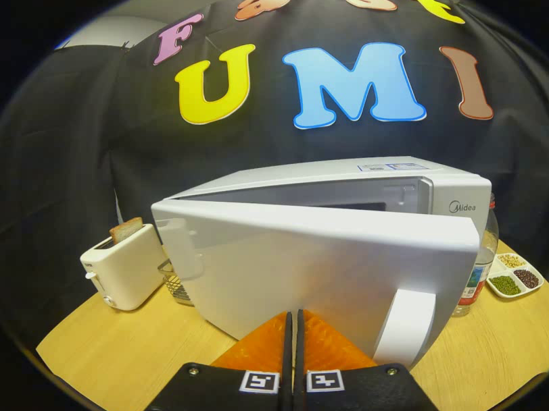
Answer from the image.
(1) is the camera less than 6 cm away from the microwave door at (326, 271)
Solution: nope
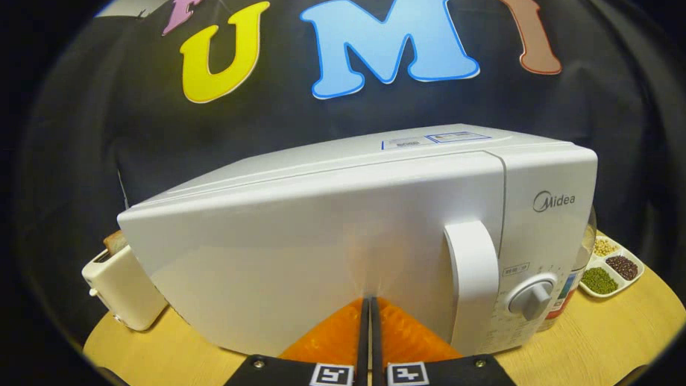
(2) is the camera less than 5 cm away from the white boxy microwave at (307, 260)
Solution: nope
